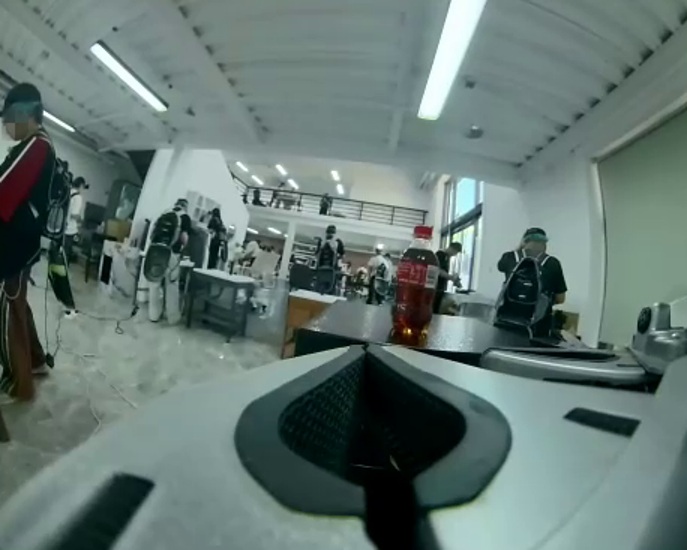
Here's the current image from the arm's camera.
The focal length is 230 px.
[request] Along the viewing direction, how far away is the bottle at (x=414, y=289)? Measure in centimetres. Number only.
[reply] 30.9
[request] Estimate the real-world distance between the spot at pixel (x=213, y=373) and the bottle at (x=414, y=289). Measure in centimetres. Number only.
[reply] 224.6
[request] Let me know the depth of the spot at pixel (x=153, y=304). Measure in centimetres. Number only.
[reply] 245.0
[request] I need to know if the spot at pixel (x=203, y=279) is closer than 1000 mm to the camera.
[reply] no
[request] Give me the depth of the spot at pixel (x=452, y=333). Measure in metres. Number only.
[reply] 0.358
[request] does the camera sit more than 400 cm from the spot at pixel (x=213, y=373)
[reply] no
